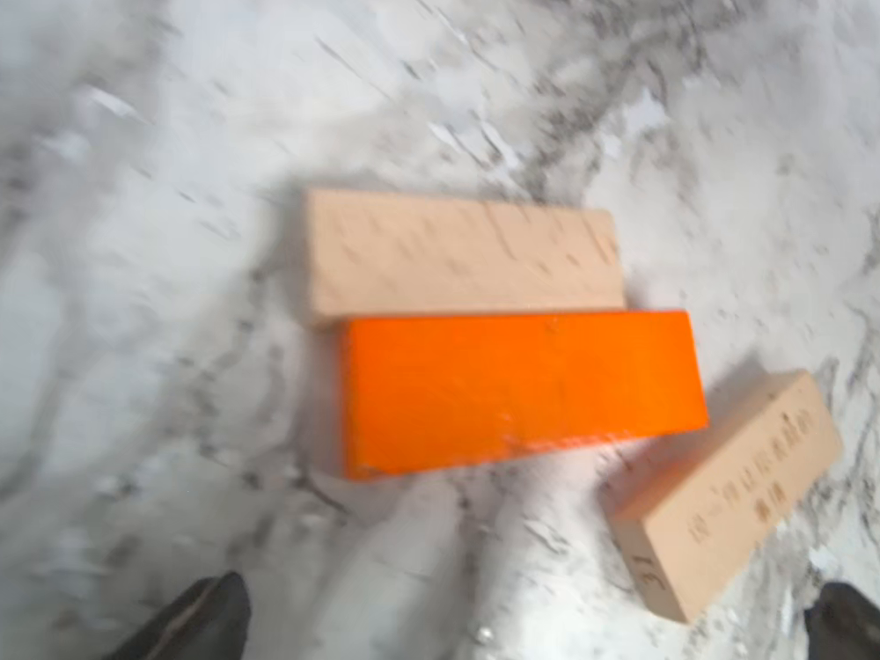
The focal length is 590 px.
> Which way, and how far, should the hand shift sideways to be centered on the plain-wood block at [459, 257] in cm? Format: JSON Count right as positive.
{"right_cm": -1.3}
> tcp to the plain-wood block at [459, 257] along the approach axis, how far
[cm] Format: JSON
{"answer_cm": 5.9}
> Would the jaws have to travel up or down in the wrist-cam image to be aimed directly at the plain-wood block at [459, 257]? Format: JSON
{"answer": "up"}
